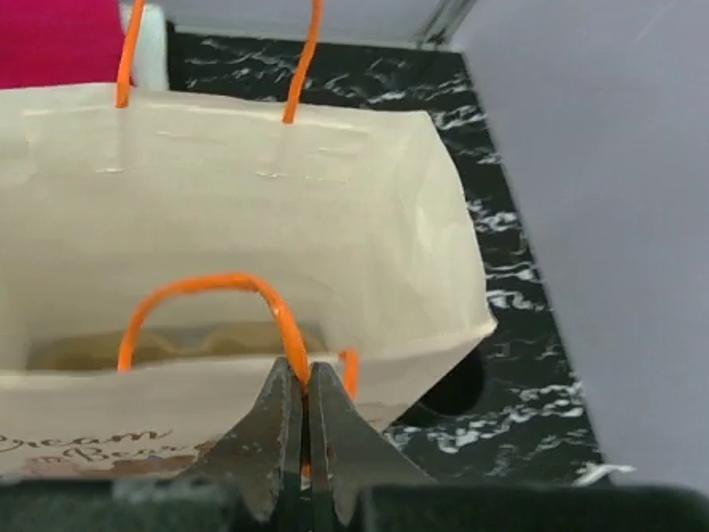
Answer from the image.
Q1. Find the real distance, not the image one, between the surface at (513, 145) and the surface at (185, 74). In inches, please. Number only.
A1. 16.9

Q2. The surface at (185, 74) — depth (inches)? Number only.
A2. 28.4

Q3. The surface at (207, 529) is it farther from camera than the surface at (609, 75)? (yes/no)
A3. No.

Q4. How far are the surface at (101, 144) and the surface at (577, 379) from each other (inches)? Number only.
A4. 25.9

